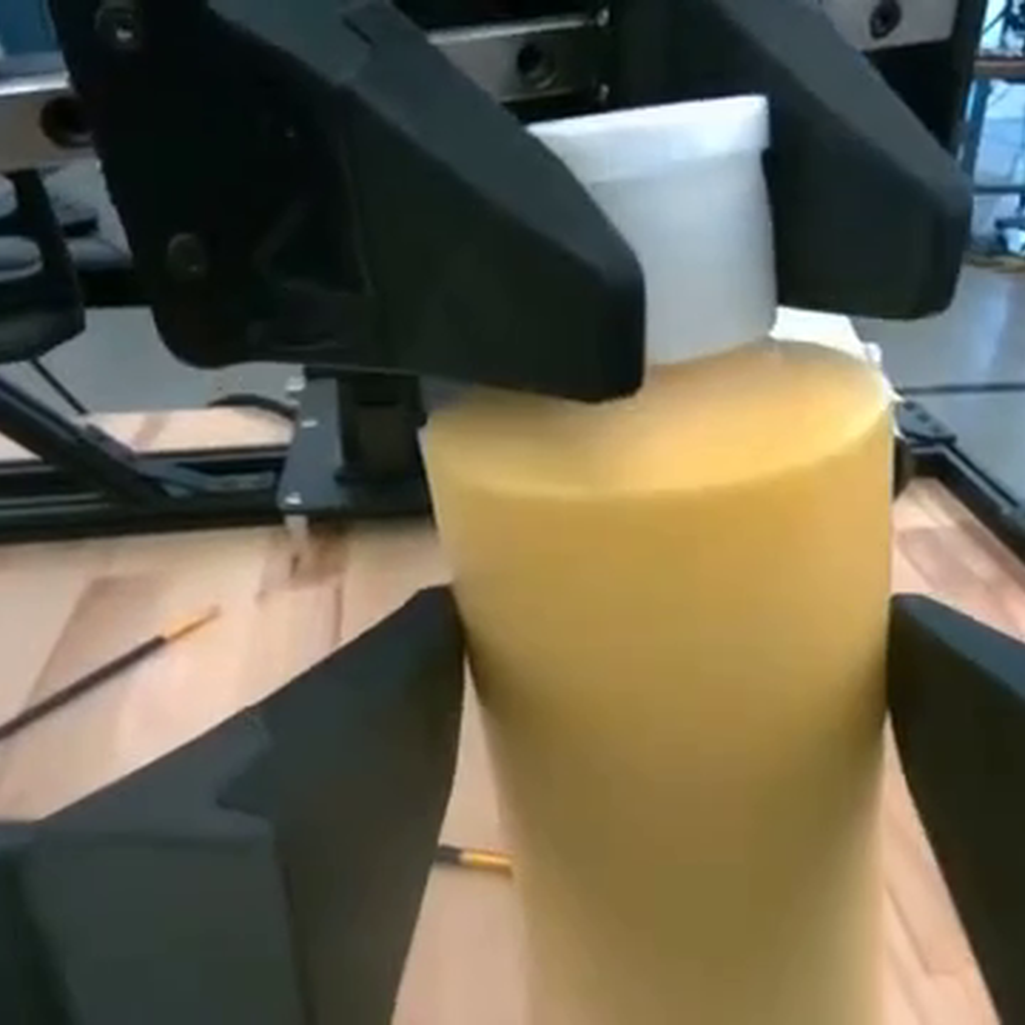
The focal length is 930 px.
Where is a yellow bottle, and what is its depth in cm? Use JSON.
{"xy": [661, 516], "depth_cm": 8.1}
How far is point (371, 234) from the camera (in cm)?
8.5
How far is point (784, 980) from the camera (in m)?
0.10
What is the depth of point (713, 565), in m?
0.08
